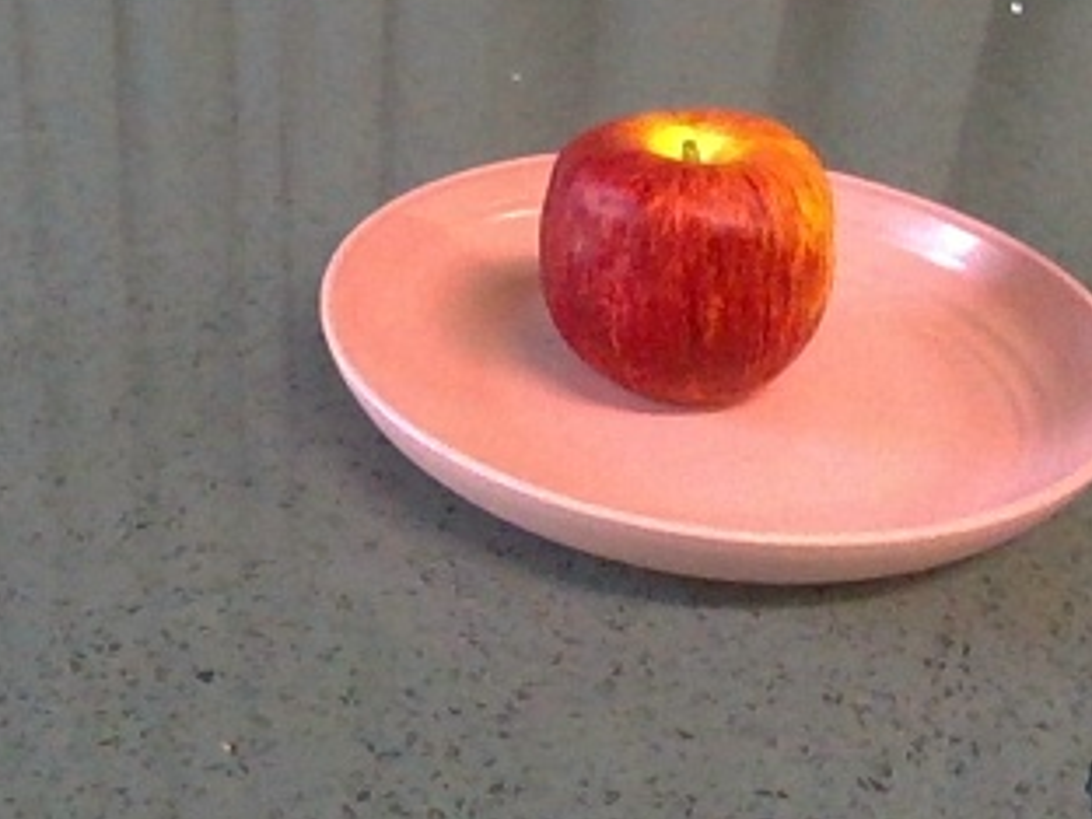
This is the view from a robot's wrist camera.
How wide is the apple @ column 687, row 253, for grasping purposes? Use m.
0.068 m
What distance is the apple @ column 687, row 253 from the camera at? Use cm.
31.0 cm
